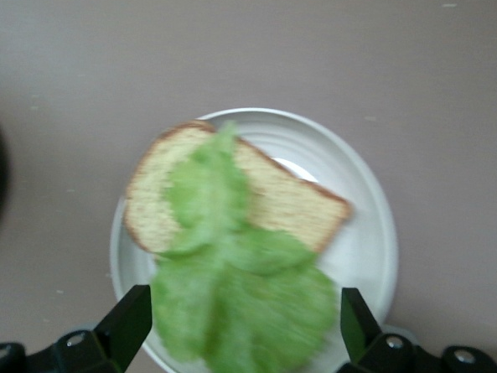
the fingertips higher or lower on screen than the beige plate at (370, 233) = Lower
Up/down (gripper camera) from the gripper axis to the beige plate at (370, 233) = Up
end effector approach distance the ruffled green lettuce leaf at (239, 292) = 32 millimeters
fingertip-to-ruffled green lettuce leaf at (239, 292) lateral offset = 8 millimeters left
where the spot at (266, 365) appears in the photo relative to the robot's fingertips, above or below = Below
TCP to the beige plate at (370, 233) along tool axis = 61 millimeters
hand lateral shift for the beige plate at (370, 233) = 80 millimeters right
